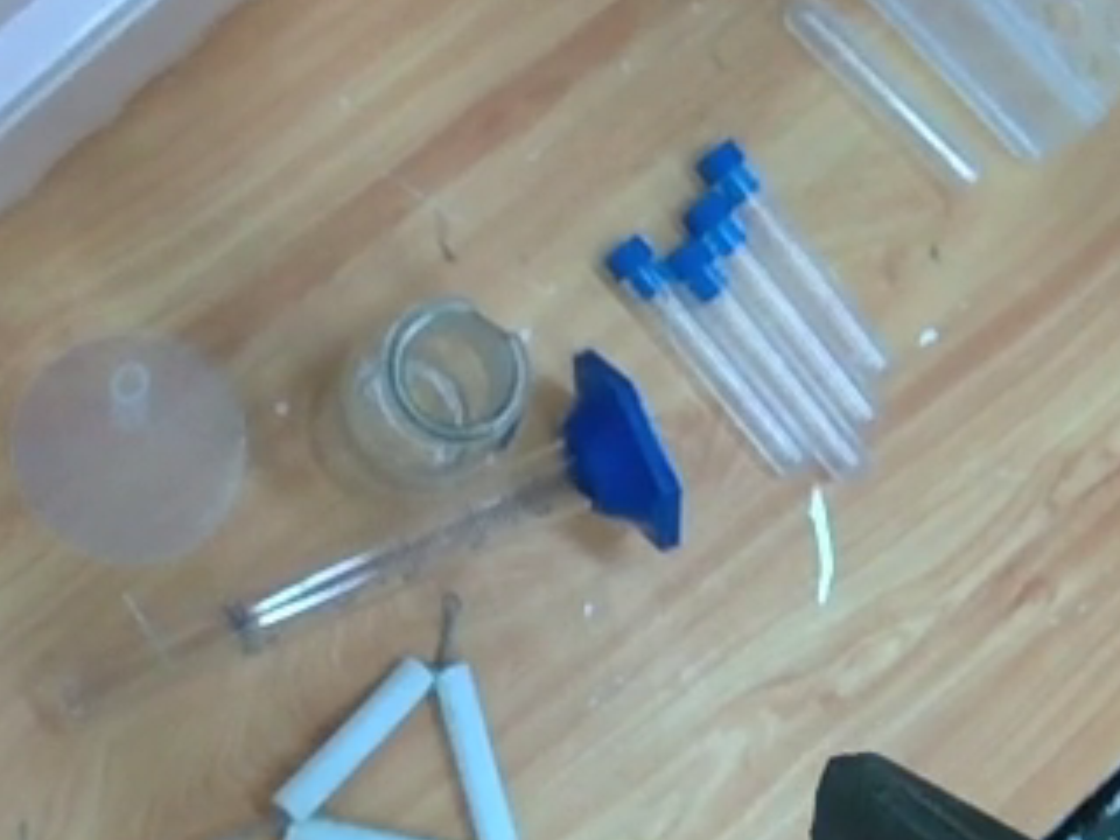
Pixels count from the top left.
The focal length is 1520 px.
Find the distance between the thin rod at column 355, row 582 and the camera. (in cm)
41.7 cm
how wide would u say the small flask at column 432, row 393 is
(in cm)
4.8 cm
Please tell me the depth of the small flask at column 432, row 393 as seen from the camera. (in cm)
34.8 cm
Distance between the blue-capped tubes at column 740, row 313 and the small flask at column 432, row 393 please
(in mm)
135 mm
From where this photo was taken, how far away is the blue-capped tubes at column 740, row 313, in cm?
43.9 cm
